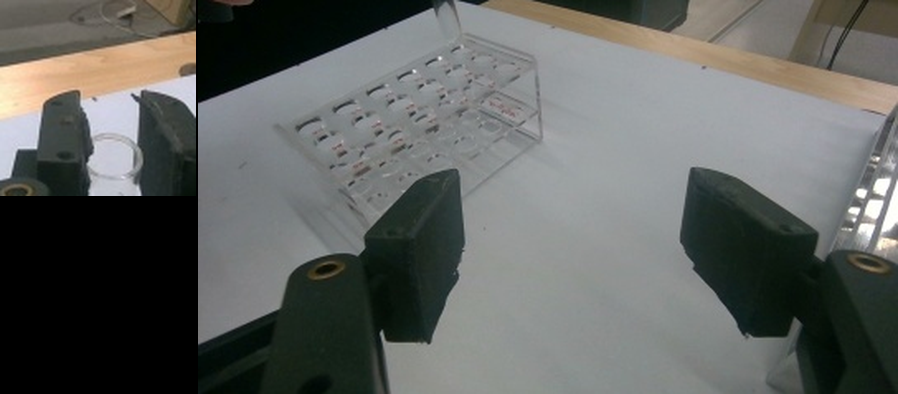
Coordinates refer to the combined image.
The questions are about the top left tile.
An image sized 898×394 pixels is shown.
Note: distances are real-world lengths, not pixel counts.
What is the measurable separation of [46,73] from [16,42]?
133.0cm

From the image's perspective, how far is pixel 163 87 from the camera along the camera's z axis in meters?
0.424

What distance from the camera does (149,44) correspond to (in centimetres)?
52.5

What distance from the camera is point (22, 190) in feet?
0.236

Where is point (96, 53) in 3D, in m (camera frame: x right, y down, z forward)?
(-0.002, -0.050, 0.494)

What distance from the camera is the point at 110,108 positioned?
38.4 centimetres

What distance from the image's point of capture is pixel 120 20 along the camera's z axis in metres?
1.997

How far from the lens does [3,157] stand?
0.320 meters

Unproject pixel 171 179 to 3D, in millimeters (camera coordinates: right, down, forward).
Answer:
(14, 15, 81)

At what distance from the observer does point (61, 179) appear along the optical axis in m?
0.077

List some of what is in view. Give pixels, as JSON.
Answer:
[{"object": "clear glass tube", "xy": [108, 189]}]

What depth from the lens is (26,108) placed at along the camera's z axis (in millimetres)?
400

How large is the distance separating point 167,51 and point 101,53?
3.22 inches
